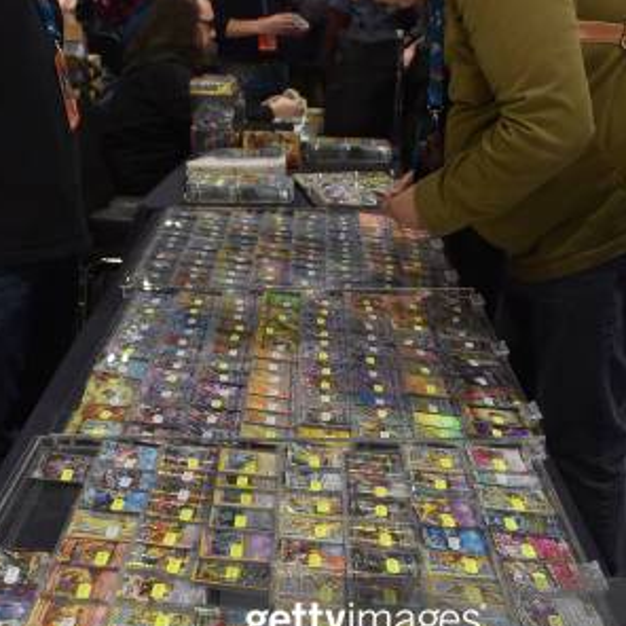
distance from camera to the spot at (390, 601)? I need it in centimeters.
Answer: 145.1 cm
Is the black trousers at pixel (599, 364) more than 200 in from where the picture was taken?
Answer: no
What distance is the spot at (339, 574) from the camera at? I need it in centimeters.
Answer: 148.9 cm
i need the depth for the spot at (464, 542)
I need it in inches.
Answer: 61.2 in
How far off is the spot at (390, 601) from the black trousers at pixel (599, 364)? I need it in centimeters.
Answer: 76.8 cm
